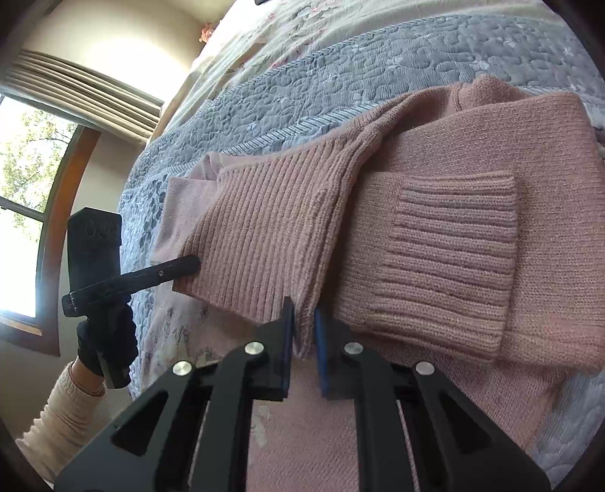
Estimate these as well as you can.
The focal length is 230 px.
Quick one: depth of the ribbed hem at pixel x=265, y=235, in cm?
18.0 cm
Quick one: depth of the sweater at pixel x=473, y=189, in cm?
9.4 cm
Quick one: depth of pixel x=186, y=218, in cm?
29.6 cm
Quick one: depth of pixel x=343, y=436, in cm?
10.9 cm
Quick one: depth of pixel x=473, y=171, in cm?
9.6 cm
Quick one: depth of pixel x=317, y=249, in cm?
14.1 cm
